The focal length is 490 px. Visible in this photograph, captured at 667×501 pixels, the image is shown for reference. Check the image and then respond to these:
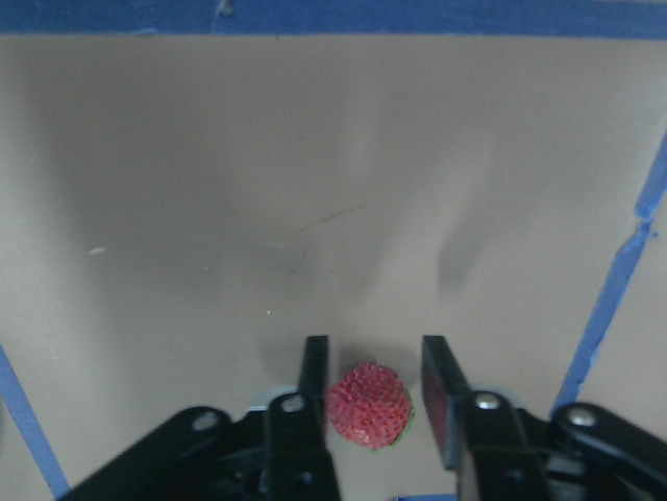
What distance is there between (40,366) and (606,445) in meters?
0.194

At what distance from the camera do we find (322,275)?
17.4cm

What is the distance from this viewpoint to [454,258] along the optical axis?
17.3 centimetres

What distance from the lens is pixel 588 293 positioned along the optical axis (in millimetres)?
187

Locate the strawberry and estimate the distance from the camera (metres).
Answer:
(368, 404), 0.173 metres

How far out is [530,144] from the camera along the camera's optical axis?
0.497 feet

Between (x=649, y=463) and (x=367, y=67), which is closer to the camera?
(x=649, y=463)

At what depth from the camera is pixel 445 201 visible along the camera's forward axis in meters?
0.161

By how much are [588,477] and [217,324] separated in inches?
5.14

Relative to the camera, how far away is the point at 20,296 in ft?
0.561

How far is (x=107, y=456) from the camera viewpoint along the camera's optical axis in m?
0.223

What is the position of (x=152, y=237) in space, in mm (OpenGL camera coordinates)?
(-63, 4, -161)

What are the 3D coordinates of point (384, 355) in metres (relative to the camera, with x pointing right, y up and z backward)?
(0.017, -0.043, -0.198)

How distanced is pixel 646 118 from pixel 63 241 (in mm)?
190

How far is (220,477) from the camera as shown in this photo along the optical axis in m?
0.101

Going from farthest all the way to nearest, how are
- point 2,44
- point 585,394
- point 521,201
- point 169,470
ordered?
point 585,394
point 521,201
point 2,44
point 169,470

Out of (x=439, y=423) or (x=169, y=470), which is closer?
(x=169, y=470)

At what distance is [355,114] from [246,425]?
90 millimetres
